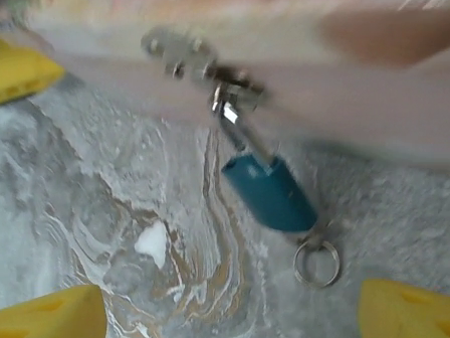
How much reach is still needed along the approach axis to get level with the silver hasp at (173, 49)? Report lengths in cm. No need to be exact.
3 cm.
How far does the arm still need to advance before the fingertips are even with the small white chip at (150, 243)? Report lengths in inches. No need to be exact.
3 in.
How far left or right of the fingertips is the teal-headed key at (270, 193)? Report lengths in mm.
12 mm right.
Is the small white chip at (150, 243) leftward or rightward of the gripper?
Left.
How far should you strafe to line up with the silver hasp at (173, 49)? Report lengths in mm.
14 mm left.
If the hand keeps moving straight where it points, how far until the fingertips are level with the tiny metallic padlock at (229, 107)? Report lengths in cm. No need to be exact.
3 cm.
